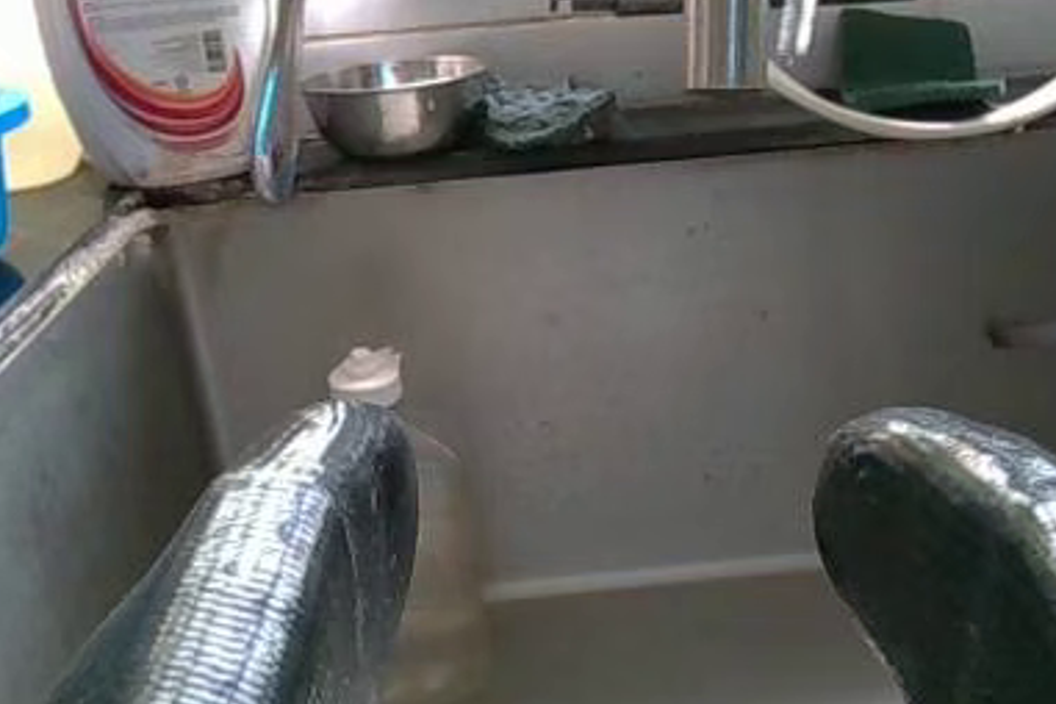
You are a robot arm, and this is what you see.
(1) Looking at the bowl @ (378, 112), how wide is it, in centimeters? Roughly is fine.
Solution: approx. 7 cm
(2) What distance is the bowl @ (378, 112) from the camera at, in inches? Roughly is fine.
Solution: approx. 19 in
